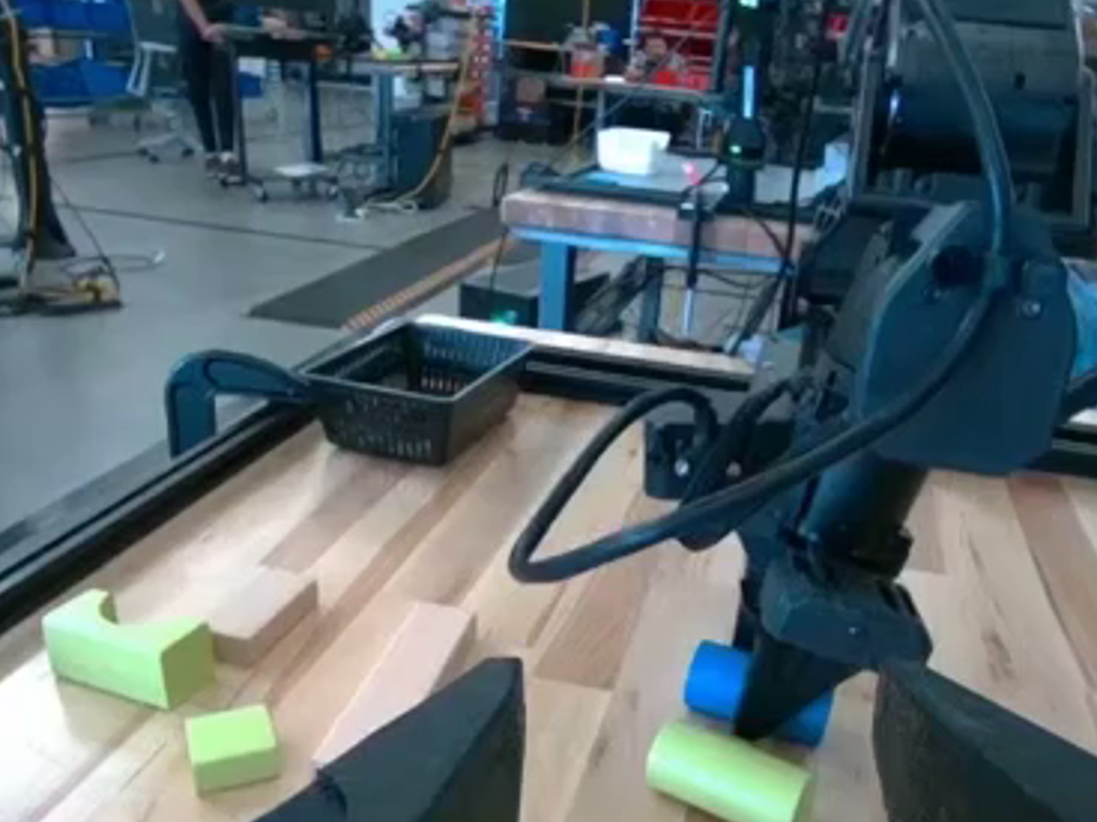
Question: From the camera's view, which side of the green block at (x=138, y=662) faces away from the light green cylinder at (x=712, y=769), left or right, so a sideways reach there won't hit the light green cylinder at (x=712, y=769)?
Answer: Left.

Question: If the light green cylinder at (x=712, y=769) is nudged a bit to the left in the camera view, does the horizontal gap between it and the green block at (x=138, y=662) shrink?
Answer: Yes.

